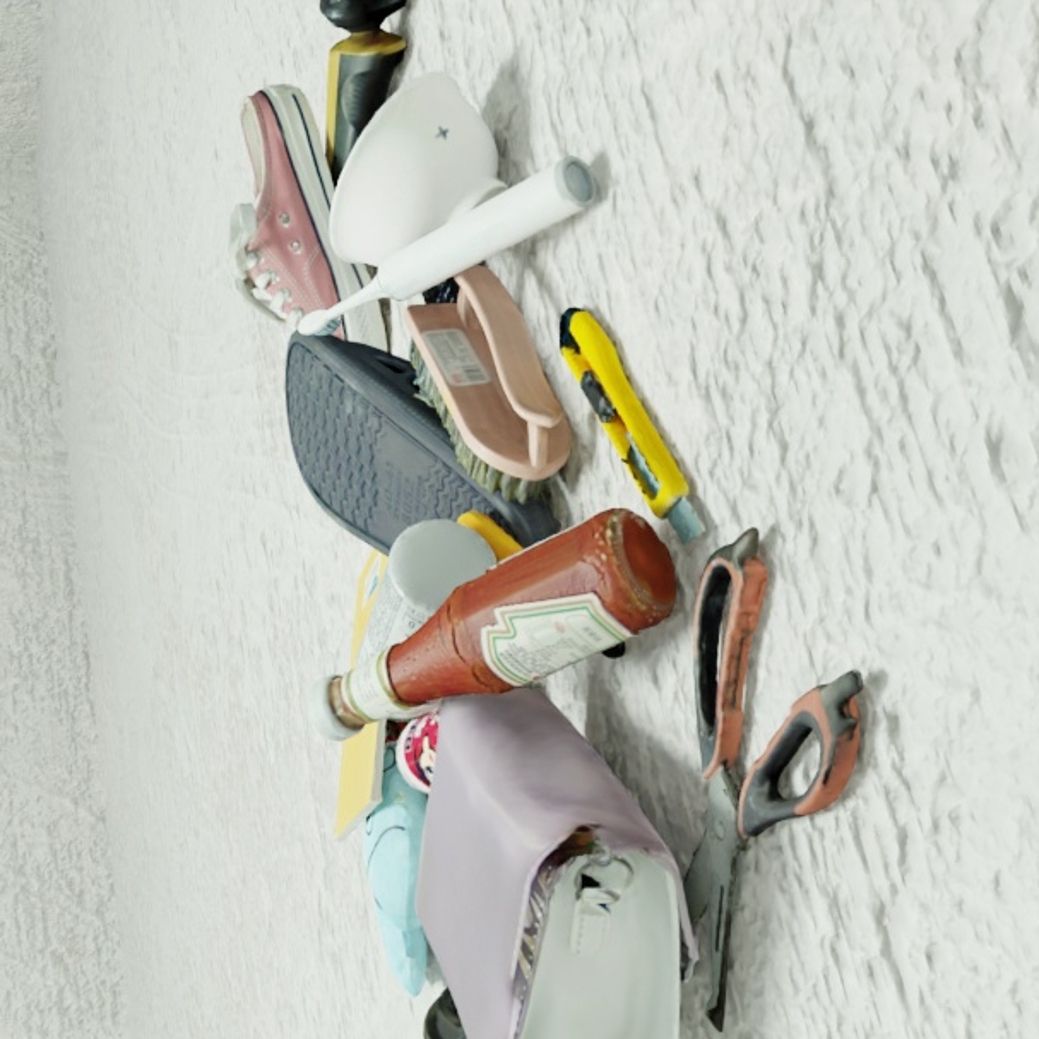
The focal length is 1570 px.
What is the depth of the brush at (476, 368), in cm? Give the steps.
Edges: (439, 285), (537, 490)
True size parallel to the image plane ≈ 12.2 cm
Apparent size = √((537 - 439)² + (490 - 285)²) = 227 px
Depth = focal length · true size / apparent size = 1570 · 12.2 / 227 = 84.4 cm
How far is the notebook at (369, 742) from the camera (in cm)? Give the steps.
Edges: (382, 554), (356, 825)
True size parallel to the image plane ≈ 19.2 cm
Apparent size = √((382 - 356)² + (825 - 554)²) = 272 px
Depth = focal length · true size / apparent size = 1570 · 19.2 / 272 = 110.8 cm
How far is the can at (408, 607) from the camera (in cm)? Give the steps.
Edges: (458, 521), (368, 711)
True size parallel to the image plane ≈ 11.6 cm
Apparent size = √((458 - 368)² + (711 - 521)²) = 210 px
Depth = focal length · true size / apparent size = 1570 · 11.6 / 210 = 86.7 cm
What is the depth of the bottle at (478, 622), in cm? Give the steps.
Edges: (322, 718), (668, 550)
True size parallel to the image plane ≈ 18.7 cm
Apparent size = √((668 - 322)² + (718 - 550)²) = 385 px
Depth = focal length · true size / apparent size = 1570 · 18.7 / 385 = 76.3 cm
